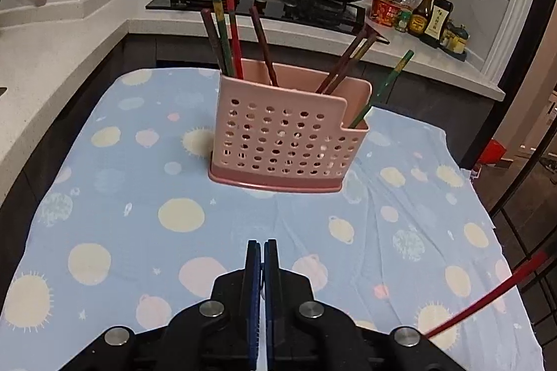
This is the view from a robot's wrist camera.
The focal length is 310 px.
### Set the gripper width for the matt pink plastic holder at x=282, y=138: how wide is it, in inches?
It's about 7.1in across.

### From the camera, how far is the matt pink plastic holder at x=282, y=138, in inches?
Somewhere near 13.8in.

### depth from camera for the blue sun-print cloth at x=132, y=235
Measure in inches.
Looks like 12.2in.

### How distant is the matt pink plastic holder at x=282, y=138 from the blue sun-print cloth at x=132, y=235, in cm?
~20.1cm

